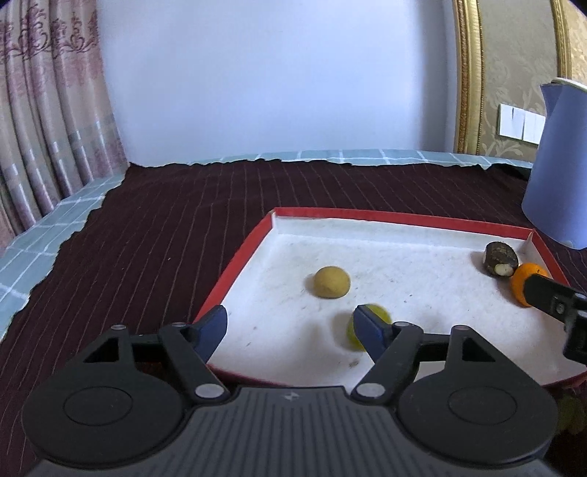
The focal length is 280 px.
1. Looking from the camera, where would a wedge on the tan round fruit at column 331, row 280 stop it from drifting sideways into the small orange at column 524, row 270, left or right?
Right
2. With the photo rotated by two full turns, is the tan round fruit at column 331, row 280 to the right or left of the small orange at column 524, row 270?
Left
